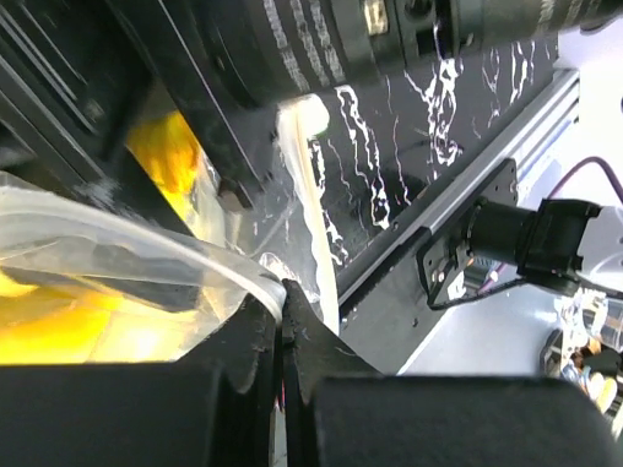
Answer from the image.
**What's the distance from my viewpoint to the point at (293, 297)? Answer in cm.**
12.6 cm

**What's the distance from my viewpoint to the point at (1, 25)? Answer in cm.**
7.8 cm

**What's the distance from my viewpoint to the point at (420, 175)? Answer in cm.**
46.6 cm

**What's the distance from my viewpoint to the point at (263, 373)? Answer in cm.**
8.0 cm

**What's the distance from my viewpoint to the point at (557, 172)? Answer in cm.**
71.4 cm

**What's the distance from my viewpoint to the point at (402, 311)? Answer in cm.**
49.0 cm

